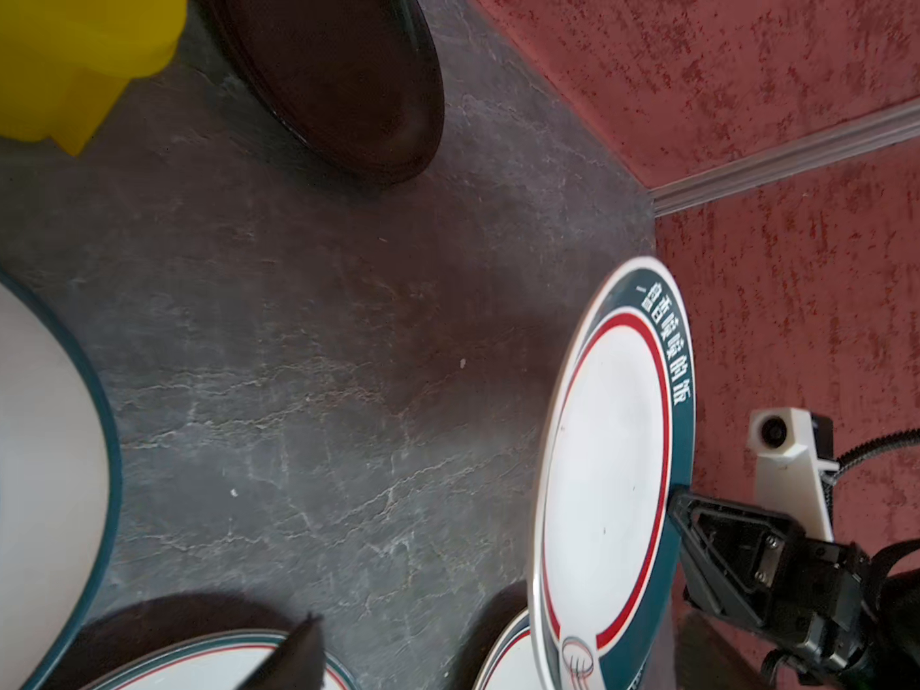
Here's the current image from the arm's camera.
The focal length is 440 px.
The plate at (619, 433) is located 14 centimetres from the end effector's fingertips.
Measured against the claw, the yellow plastic bin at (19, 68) lies left.
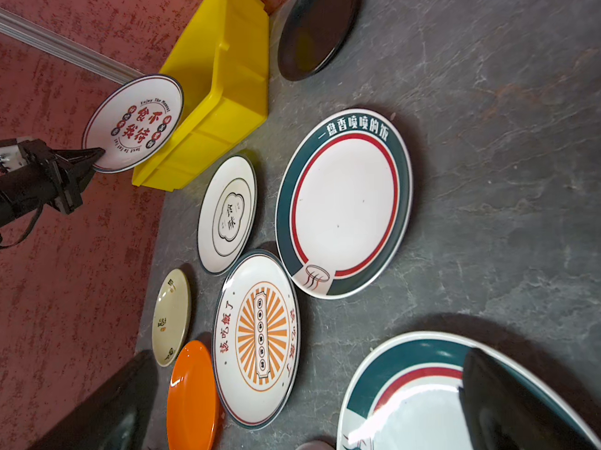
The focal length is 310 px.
The top plate at (403, 434) is located 19 centimetres from the end effector's fingertips.
Measured against the claw, the yellow plastic bin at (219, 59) lies left.
